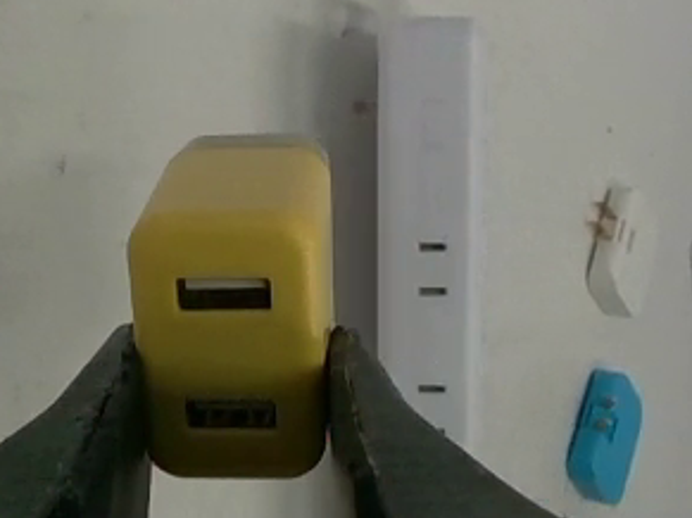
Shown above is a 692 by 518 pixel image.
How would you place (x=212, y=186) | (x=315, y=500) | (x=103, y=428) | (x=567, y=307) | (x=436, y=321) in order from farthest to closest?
(x=567, y=307)
(x=315, y=500)
(x=436, y=321)
(x=212, y=186)
(x=103, y=428)

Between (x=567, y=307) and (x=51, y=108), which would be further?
(x=567, y=307)

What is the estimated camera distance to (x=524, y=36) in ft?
1.390

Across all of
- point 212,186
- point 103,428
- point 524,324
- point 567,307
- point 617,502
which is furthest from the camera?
point 617,502

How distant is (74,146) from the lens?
0.734ft

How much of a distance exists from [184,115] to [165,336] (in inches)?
5.49

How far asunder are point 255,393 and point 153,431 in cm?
1.5

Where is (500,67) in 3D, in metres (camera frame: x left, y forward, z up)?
(-0.068, 0.408, 0.085)

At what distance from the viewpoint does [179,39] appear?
0.248 metres

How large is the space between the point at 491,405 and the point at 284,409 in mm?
308

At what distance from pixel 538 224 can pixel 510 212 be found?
0.032 metres

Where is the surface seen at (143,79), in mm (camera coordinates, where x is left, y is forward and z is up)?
(53, 239, 47)

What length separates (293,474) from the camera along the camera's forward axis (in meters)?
0.134

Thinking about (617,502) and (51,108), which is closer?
(51,108)

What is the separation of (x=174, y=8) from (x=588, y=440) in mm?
354

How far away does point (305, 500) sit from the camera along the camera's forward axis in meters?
0.316

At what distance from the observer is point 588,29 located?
0.486 meters

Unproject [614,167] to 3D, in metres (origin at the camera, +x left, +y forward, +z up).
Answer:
(-0.153, 0.535, 0.053)

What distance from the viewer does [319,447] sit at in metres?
0.133

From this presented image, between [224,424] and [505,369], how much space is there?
1.046ft

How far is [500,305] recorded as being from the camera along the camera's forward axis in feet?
1.400

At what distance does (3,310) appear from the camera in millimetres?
212

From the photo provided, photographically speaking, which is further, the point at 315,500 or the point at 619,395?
the point at 619,395
